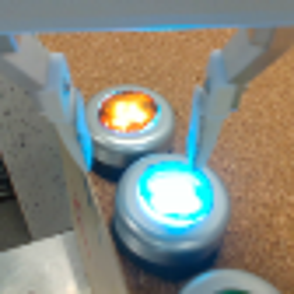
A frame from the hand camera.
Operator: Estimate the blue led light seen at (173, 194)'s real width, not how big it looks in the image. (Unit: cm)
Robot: 4.2
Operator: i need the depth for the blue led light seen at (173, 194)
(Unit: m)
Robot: 0.206
